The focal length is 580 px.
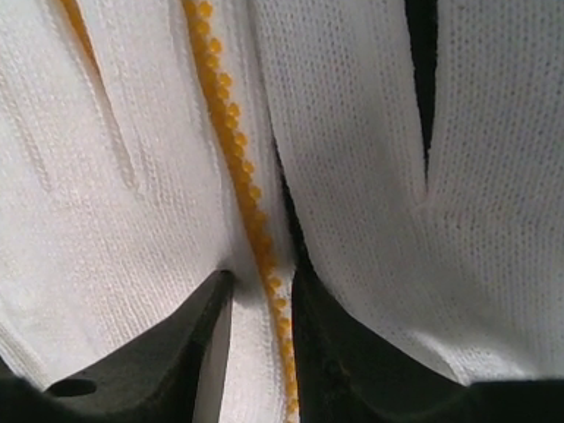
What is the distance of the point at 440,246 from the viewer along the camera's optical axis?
0.395 ft

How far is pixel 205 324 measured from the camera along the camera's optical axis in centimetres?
10.4

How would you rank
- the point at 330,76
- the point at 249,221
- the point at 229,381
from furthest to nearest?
the point at 229,381 → the point at 249,221 → the point at 330,76

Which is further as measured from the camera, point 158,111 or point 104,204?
point 104,204

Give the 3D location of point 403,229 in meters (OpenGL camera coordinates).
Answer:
(0.026, -0.004, -0.122)

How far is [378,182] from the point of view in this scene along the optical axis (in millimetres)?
118

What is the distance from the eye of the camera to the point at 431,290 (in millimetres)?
128

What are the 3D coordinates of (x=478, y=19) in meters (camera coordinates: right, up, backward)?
(0.032, 0.032, -0.094)

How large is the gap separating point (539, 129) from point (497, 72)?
13 mm

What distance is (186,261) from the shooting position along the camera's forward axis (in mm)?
146

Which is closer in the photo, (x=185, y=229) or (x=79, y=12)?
(x=79, y=12)

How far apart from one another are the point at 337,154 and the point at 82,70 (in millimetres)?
58

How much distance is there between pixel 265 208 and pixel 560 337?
68 millimetres

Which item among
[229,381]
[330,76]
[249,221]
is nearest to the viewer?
[330,76]

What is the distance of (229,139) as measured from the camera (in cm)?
12.3

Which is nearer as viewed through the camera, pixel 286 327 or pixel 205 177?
pixel 205 177

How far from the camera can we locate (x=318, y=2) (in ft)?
0.331

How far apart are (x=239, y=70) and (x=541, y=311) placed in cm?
7.9

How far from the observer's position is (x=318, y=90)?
11.0cm

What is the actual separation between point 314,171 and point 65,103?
0.197ft

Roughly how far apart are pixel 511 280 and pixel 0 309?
0.545ft

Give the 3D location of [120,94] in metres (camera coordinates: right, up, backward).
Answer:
(-0.035, 0.025, -0.122)

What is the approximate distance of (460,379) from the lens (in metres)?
0.139
